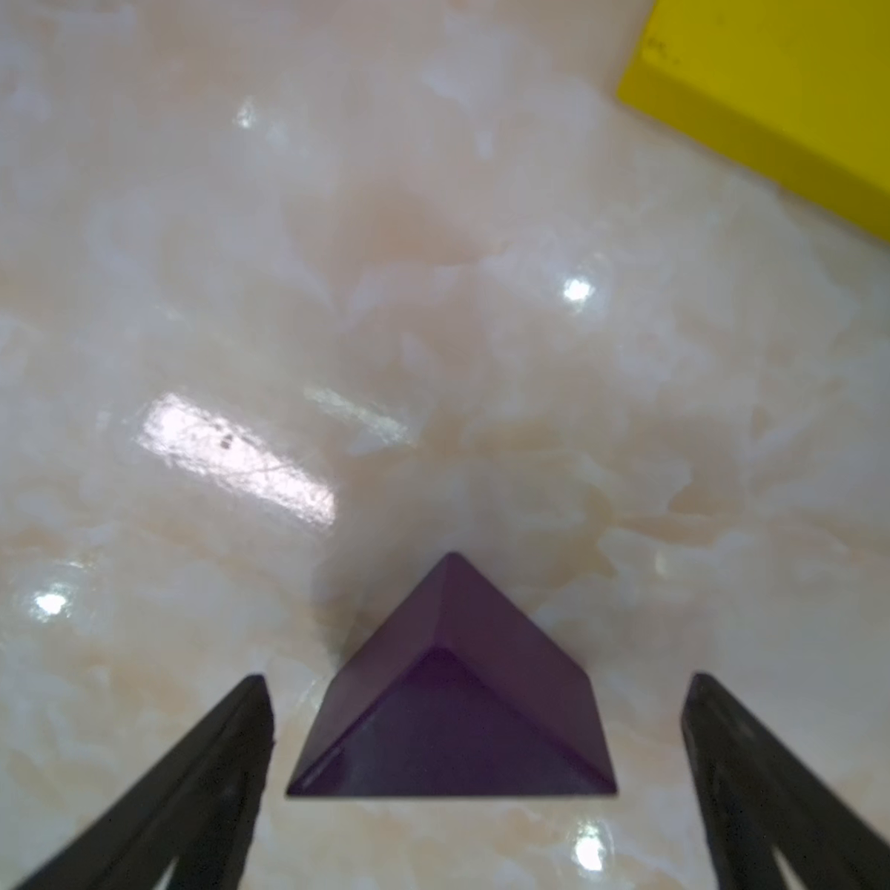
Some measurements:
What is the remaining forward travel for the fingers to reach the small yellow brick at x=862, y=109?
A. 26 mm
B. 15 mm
A
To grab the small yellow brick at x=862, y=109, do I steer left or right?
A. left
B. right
B
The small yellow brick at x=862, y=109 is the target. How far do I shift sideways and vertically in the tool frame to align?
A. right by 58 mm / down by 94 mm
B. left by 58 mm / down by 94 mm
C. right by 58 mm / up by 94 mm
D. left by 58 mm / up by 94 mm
C
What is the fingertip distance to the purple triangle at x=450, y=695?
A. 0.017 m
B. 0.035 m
A
